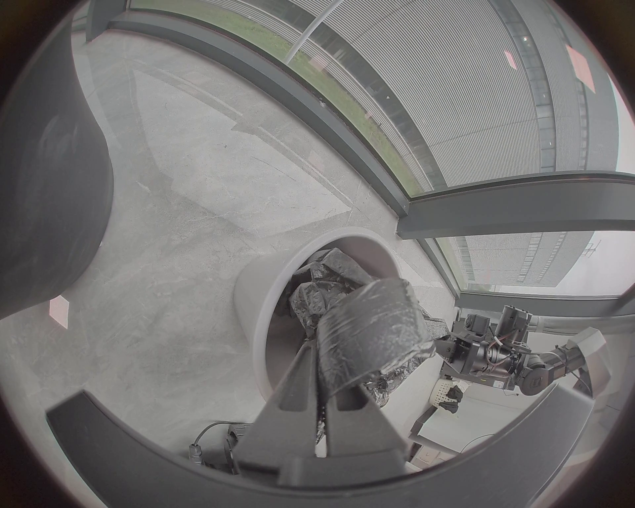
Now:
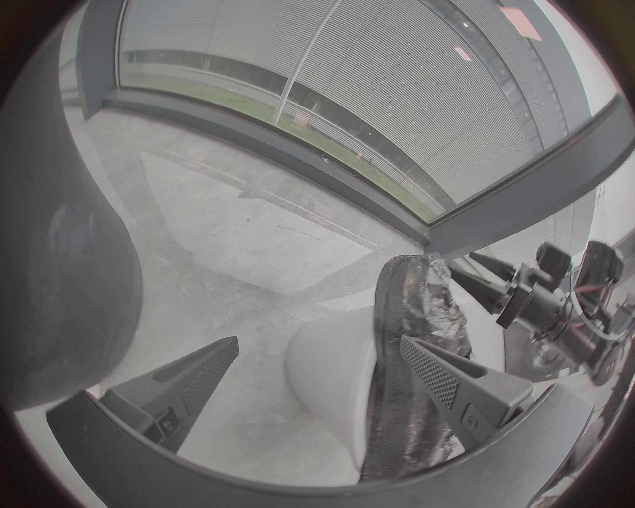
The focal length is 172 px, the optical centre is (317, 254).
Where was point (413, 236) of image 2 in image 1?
[392, 205]
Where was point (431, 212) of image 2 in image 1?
[418, 187]
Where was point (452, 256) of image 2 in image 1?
[423, 235]
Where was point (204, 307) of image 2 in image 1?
[166, 223]
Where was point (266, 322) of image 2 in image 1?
[223, 247]
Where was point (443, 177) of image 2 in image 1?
[438, 155]
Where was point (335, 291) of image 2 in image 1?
[298, 233]
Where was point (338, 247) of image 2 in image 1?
[311, 193]
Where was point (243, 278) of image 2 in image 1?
[208, 201]
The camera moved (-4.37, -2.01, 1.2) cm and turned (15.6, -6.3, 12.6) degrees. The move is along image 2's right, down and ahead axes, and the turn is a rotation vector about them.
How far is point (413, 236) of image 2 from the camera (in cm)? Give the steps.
Same point in image 1: (392, 205)
Lens distortion: too large to triangulate
Depth ≈ 61.1 cm
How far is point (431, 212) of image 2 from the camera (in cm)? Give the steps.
Same point in image 1: (418, 187)
Lens distortion: too large to triangulate
Depth ≈ 57.6 cm
